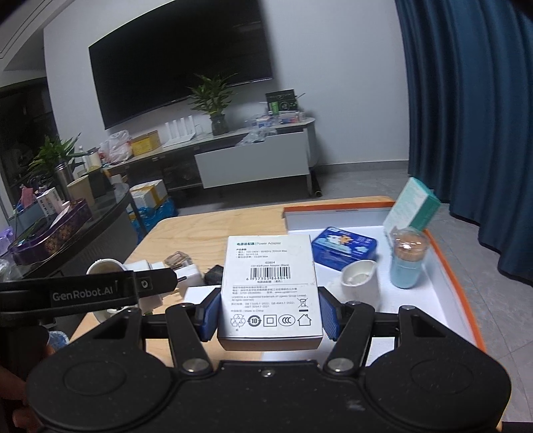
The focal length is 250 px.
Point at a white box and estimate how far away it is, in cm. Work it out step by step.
Position in the image: (270, 305)
Endpoints: (222, 294), (317, 292)
Apparent span = √((317 - 222)² + (294 - 292)²) = 95 px
Physical span ≈ 5.1 cm
Depth = focal length · physical span / apparent span = 250 · 5.1 / 95 = 13.4 cm
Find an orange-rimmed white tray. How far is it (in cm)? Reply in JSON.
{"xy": [437, 293], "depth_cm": 26.3}
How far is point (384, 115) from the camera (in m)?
1.42
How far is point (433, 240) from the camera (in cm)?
29.3
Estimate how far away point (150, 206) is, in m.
1.27
